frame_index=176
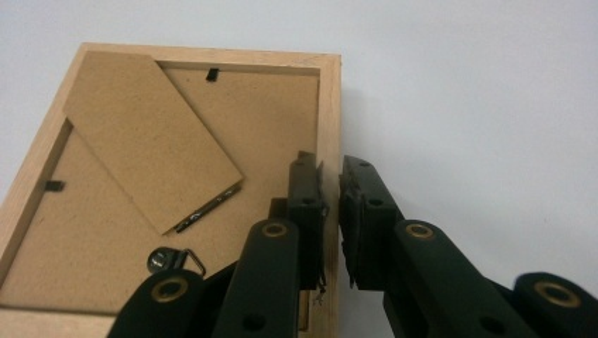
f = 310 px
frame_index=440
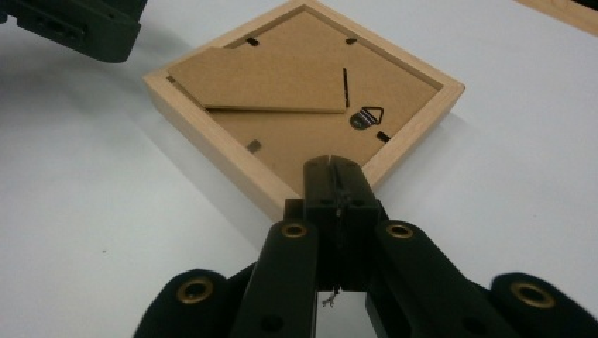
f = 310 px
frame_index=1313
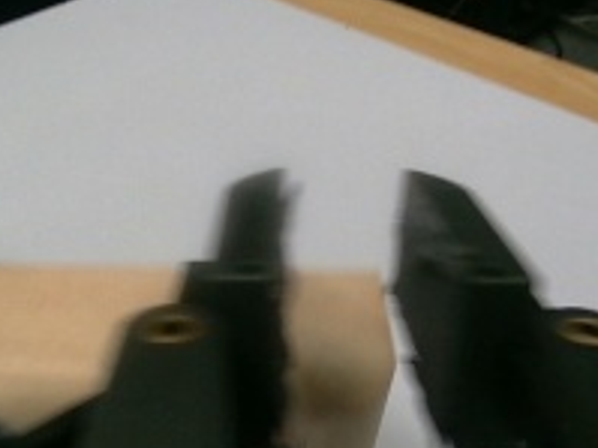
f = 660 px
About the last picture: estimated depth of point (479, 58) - 49.1 centimeters
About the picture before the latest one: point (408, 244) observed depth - 6.4 centimeters
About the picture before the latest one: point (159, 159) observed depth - 16.2 centimeters
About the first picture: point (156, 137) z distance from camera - 10.2 centimeters
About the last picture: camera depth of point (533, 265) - 30.4 centimeters
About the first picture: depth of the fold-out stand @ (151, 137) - 10.2 centimeters
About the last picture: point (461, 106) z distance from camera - 40.5 centimeters
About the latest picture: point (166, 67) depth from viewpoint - 44.2 centimeters
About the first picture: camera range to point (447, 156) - 14.9 centimeters
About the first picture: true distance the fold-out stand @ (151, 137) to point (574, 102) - 20.6 centimeters
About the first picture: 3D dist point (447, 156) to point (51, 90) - 21.1 centimeters
